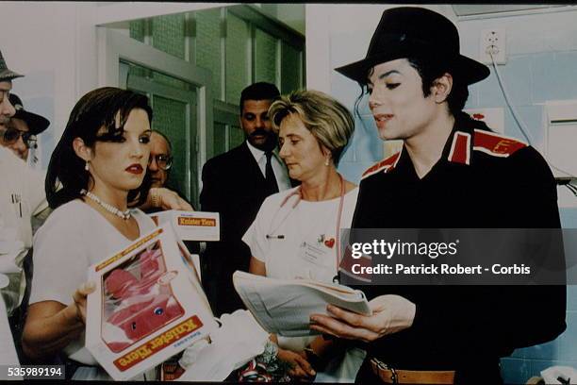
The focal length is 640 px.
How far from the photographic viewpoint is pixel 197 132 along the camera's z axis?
8.10ft

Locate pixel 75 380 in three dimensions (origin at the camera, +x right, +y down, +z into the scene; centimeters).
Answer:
(-81, 72, 245)

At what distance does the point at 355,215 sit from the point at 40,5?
4.91 ft

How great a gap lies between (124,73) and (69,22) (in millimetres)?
319

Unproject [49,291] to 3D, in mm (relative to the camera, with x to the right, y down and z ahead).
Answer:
(-912, 376, 2453)

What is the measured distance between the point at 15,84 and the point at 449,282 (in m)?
1.84

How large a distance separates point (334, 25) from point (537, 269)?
1.15 meters

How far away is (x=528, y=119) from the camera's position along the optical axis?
2.31 metres

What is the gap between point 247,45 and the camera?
245 centimetres

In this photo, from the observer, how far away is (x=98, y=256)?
2.43 metres

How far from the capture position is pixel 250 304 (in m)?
2.35

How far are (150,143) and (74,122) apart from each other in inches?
12.6

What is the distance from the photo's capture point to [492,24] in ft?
7.64

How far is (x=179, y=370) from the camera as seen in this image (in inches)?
94.0

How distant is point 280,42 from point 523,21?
89cm

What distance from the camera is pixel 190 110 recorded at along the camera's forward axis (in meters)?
2.48

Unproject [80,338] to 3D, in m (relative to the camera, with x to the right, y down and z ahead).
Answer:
(-0.78, 0.55, 2.41)

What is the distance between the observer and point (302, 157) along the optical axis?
239cm
